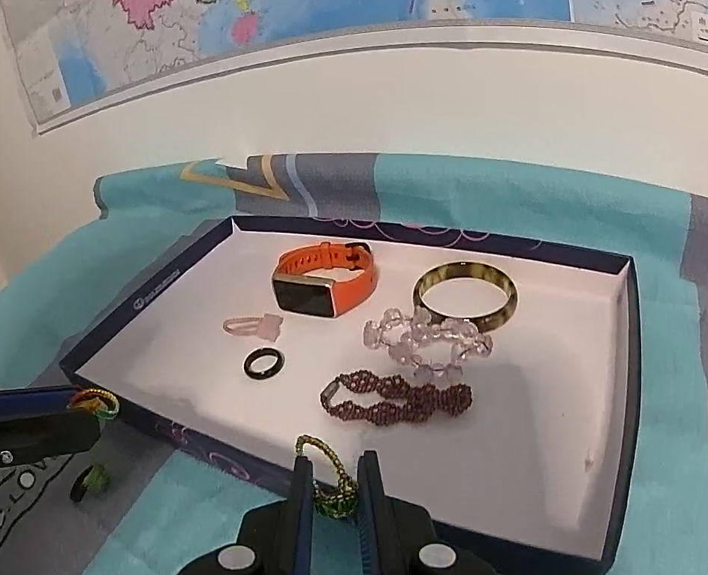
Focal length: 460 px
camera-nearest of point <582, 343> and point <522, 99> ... point <582, 343>
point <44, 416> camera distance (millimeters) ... 134
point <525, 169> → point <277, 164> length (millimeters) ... 227
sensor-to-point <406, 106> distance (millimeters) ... 356
